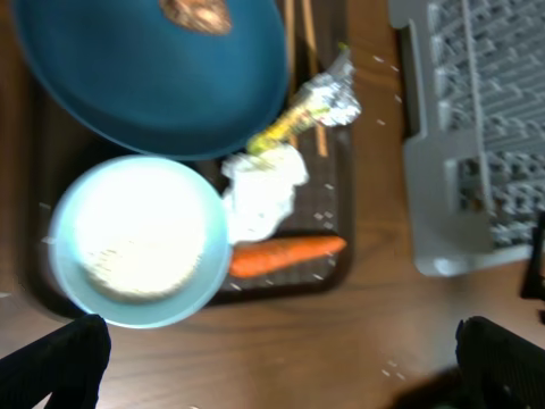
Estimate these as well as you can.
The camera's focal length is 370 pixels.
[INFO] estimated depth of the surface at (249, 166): 333 millimeters
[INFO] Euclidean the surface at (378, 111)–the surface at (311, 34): 125 millimeters
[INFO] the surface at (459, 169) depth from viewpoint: 409 millimeters
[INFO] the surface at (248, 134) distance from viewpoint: 311 millimeters
